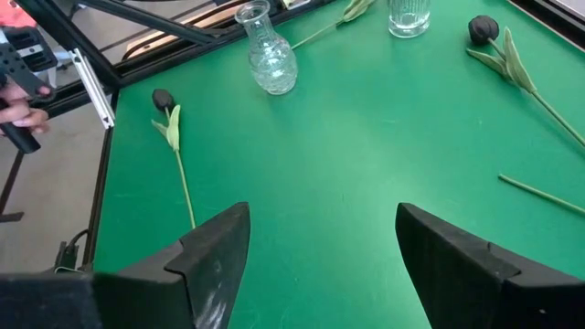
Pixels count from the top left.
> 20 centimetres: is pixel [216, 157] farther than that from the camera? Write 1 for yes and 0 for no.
1
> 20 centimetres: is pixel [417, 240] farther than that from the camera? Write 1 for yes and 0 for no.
0
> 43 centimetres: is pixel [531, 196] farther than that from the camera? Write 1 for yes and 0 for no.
0
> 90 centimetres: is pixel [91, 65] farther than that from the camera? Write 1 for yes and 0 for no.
0
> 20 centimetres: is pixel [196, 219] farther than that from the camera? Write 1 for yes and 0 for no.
1
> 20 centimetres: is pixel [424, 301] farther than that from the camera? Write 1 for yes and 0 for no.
0
